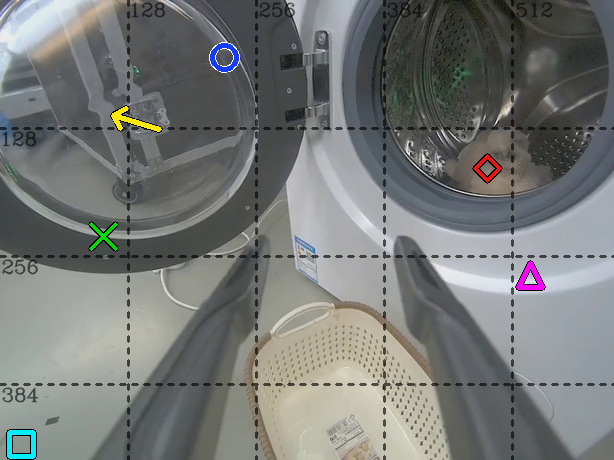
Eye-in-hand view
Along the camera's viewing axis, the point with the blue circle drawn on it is 343 mm out.
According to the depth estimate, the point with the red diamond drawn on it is 498 mm from the camera.
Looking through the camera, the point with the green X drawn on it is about 390 mm away.
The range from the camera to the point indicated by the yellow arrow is 339 mm.
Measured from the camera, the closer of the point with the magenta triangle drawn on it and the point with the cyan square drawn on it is the point with the magenta triangle drawn on it.
